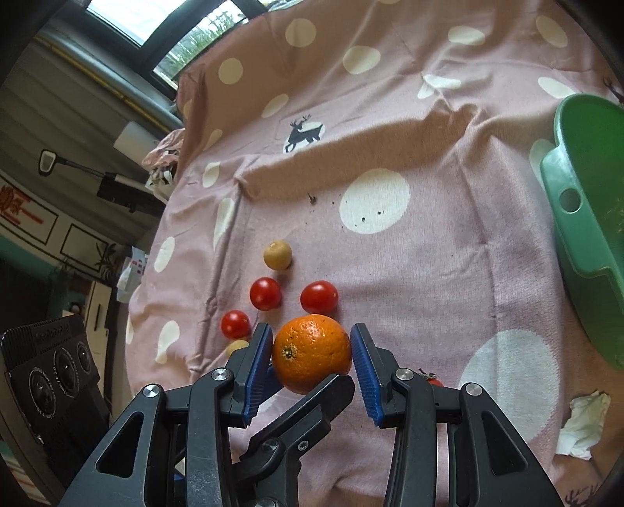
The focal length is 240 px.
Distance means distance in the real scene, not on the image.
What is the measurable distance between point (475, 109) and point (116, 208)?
2.189 metres

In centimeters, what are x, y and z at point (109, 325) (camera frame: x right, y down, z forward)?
(-168.0, 47.5, 143.4)

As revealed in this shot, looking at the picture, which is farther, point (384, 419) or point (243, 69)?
point (243, 69)

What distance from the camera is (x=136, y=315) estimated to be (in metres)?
0.365

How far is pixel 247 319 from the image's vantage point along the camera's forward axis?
0.217 m

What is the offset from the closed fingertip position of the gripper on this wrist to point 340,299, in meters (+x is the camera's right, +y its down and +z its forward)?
(0.022, -0.012, 0.059)

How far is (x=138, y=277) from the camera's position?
2.716 ft

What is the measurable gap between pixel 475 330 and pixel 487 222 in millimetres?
74

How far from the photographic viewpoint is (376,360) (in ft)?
0.285

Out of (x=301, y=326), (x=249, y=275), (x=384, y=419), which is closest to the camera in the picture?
(x=384, y=419)

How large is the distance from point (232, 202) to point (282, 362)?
223 mm

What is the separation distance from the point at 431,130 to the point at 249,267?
23.3 centimetres

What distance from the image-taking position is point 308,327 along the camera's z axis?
111 mm

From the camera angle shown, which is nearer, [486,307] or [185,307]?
[486,307]

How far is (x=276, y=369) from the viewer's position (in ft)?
0.358

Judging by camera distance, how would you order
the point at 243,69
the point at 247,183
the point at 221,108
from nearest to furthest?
1. the point at 247,183
2. the point at 243,69
3. the point at 221,108

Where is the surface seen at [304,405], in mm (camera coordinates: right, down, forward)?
(-2, 53, 82)

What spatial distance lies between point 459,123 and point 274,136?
285 millimetres

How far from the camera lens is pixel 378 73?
0.270 meters

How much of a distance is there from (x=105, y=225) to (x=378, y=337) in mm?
2322

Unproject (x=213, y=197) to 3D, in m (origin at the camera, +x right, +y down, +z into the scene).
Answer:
(-0.149, -0.109, 0.337)

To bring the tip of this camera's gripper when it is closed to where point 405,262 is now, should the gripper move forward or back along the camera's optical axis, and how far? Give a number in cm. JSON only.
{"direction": "forward", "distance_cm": 4.0}

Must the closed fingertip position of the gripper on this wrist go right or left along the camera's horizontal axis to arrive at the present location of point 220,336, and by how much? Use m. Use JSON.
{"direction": "left", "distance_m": 0.092}

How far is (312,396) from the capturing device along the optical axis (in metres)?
0.085

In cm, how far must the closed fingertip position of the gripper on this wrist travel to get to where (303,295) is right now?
5.4

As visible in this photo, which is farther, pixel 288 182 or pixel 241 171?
pixel 241 171

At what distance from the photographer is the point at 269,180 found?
26.7 centimetres
